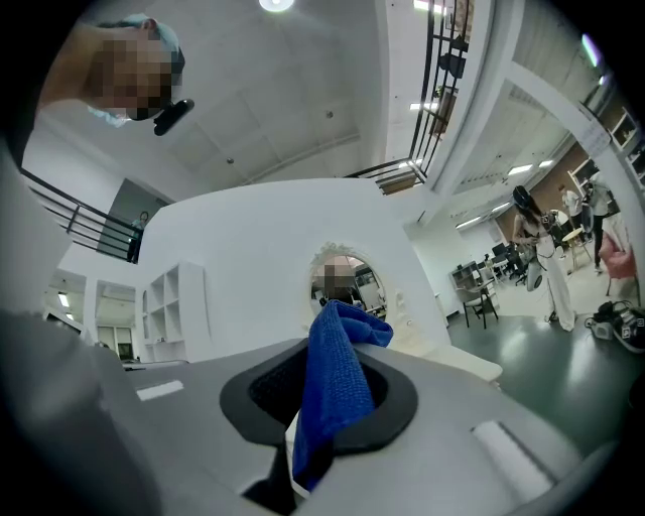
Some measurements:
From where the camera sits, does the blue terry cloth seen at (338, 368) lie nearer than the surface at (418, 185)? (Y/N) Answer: Y
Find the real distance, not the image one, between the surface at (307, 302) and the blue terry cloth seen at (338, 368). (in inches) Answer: 34.7 in
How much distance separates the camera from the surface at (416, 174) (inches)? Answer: 110.6 in
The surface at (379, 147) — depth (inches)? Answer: 150.6 in
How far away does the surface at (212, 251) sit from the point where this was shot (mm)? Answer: 1289 mm
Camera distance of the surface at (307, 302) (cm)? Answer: 91.4 cm
